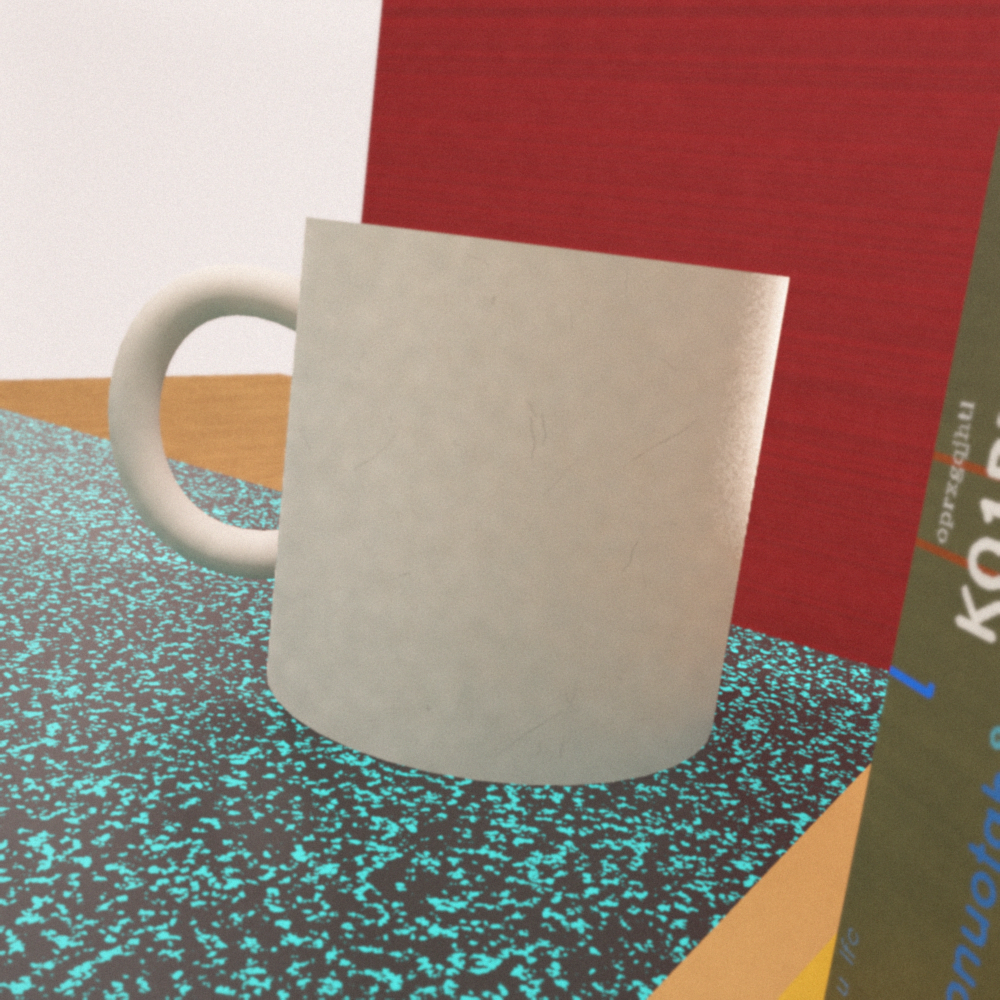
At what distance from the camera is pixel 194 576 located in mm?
292

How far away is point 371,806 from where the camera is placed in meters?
0.187

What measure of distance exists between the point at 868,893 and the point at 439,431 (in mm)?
97

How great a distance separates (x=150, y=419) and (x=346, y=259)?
6.1 centimetres

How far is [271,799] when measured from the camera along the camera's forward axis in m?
0.185

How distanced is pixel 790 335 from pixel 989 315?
47.4 centimetres

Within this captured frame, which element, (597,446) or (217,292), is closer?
(597,446)

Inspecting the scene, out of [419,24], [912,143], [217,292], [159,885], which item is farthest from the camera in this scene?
[419,24]

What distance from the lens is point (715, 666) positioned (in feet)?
0.731

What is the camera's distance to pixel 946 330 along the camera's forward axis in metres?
0.533

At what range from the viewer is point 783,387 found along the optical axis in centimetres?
57.9

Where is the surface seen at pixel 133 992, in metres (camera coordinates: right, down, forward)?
(-0.042, 0.056, 0.136)

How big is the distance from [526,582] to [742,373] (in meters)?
0.051

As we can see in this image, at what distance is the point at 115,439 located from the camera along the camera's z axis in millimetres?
233

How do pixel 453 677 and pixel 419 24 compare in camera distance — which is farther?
pixel 419 24

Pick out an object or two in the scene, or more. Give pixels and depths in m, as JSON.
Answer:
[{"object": "mug", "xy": [485, 493], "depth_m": 0.191}]

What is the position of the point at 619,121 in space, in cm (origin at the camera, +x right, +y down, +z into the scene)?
(6.1, -19.5, 61.3)

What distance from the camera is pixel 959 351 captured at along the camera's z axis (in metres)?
0.117
